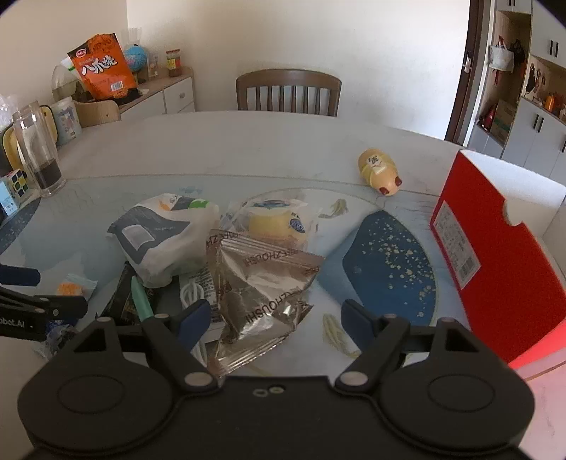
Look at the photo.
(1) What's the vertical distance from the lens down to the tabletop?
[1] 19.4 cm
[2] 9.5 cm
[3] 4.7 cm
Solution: 1
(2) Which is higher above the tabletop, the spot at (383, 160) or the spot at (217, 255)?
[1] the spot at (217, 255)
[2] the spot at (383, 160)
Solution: 1
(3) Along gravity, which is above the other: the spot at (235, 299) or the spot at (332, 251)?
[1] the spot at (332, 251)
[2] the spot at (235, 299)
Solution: 2
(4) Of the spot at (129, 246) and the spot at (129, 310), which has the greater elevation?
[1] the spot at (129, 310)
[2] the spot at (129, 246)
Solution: 2
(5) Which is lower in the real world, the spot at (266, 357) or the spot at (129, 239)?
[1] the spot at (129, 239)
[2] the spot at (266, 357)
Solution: 2
